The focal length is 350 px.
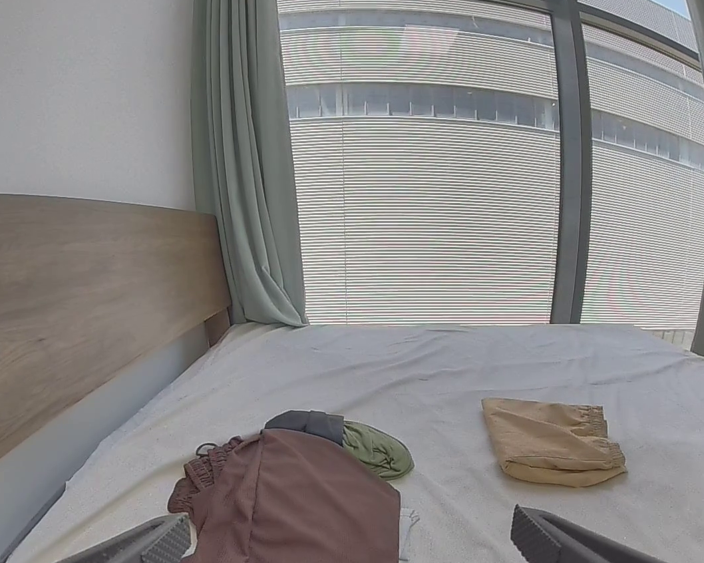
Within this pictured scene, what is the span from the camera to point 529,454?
0.471 metres

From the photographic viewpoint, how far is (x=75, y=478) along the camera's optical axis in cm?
41.6

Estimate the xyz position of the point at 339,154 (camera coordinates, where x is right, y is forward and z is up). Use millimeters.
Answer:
(-52, 1508, 564)

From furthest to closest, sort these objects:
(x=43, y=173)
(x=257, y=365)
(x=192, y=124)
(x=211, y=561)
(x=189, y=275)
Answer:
(x=192, y=124)
(x=189, y=275)
(x=257, y=365)
(x=43, y=173)
(x=211, y=561)

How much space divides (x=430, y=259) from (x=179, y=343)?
1.109 m

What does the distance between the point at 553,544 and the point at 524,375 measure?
966 mm

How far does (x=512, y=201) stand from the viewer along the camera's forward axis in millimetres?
1588

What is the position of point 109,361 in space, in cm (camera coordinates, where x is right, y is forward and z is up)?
(-53.1, 64.0, -15.5)

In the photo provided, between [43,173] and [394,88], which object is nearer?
[43,173]

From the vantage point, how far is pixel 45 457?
41.5 cm

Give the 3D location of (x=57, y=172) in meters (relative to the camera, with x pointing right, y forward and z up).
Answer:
(-0.587, 0.561, 0.247)

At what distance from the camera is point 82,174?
640 mm

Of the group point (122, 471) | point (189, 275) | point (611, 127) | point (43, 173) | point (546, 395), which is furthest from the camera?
point (611, 127)

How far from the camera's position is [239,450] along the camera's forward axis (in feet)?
1.508

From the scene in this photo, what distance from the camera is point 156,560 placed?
2.40 inches

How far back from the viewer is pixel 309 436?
528mm

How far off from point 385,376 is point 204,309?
709 mm

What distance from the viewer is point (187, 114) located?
47.99 inches

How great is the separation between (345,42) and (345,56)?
0.249 ft

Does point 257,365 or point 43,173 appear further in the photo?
point 257,365

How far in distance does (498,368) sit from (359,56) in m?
1.446

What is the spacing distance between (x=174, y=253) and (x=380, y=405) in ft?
2.528
